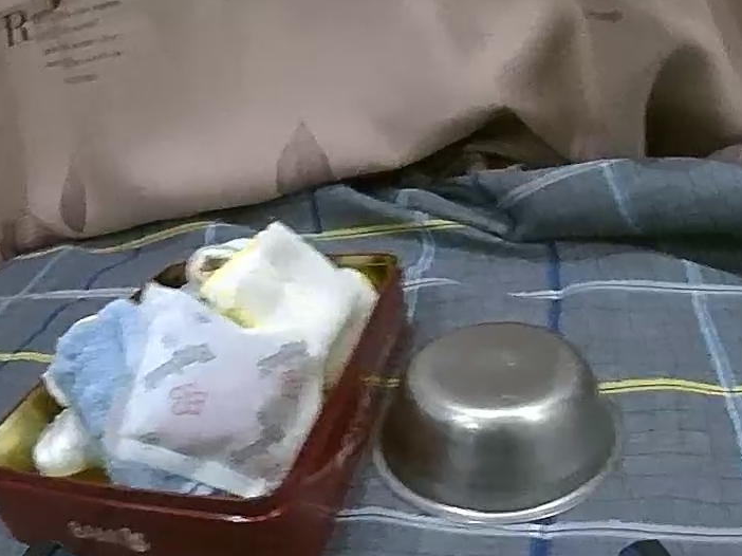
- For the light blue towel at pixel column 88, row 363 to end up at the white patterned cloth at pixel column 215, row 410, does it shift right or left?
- Right.
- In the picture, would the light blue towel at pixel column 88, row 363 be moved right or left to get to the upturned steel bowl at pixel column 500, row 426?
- Right.
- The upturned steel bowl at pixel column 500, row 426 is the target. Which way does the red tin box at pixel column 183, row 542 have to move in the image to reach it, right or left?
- Right.
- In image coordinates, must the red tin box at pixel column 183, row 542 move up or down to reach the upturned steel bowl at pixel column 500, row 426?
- Up.
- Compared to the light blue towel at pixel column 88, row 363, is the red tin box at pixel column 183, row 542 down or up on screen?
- Down.
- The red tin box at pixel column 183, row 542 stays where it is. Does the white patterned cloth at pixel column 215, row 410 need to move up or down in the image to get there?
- Down.
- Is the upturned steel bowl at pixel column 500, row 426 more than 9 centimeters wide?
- Yes.
